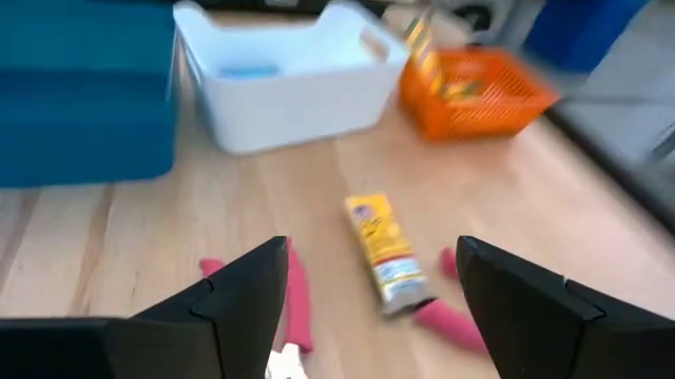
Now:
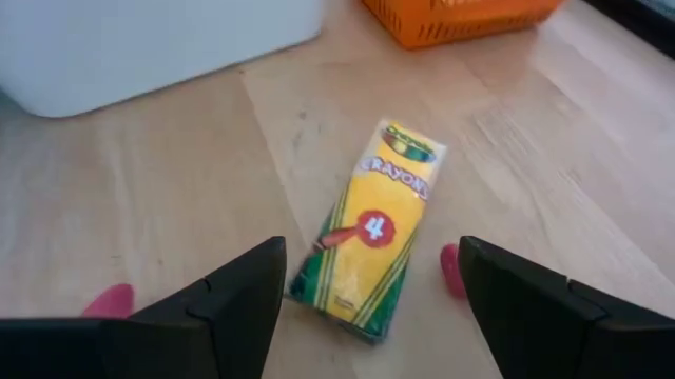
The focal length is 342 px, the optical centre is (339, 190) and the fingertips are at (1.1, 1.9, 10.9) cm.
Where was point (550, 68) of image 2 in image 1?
[516, 164]
